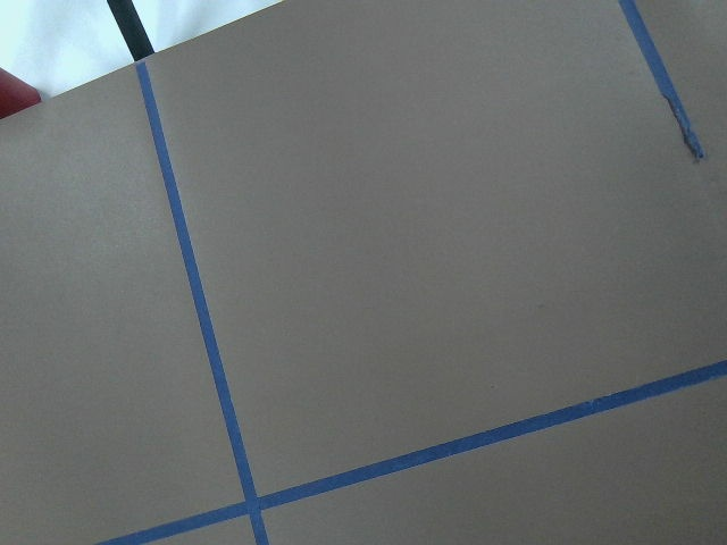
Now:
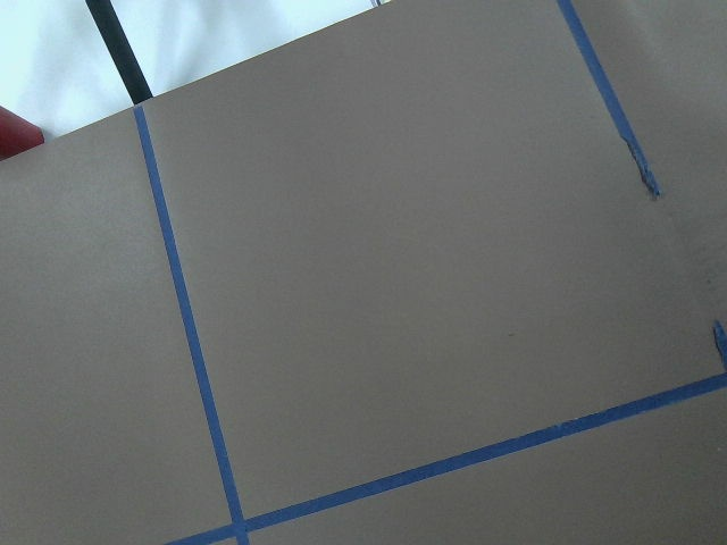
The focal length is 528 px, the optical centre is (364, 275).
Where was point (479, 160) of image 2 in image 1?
[509, 120]
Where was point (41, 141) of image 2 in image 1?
[38, 101]
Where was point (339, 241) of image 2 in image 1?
[357, 206]
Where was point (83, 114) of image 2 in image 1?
[82, 74]
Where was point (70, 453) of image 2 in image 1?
[75, 428]
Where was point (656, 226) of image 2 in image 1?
[698, 191]
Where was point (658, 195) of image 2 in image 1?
[701, 158]
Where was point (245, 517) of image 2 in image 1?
[259, 494]
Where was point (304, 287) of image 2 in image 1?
[320, 255]
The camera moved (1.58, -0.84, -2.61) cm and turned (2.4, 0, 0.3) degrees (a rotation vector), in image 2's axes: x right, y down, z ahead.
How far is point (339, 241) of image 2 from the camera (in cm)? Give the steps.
In image 1: (357, 206)
Lens distortion: small
Corrected for the turn = (357, 206) rotated by (-2.4, 0, -0.3) degrees = (357, 228)
Disparity in x = 357 − 339 = 18 px
Pixels from centre = 357 − 364 = -7 px
Depth = (focal length × move right − pixels from centre × move ahead) ÷ disparity = (528 × 1.58 − (-7) × (-2.61)) ÷ 18 = (834.24 − 18.27) ÷ 18 = 815.97 ÷ 18 = 45.3 cm
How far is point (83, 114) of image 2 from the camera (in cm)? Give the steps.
In image 1: (82, 74)
Lens distortion: small
Corrected for the turn = (82, 74) rotated by (-2.4, 0, -0.3) degrees = (85, 100)
Disparity in y = 100 − 114 = -14 px
Pixels from centre = 100 − 275 = -175 px
Depth = (focal length × move down − pixels from centre × move ahead) ÷ disparity = (528 × (-0.84) − (-175) × (-2.61)) ÷ (-14) = (-443.52 − 456.75) ÷ (-14) = -900.27 ÷ (-14) = 64.3 cm
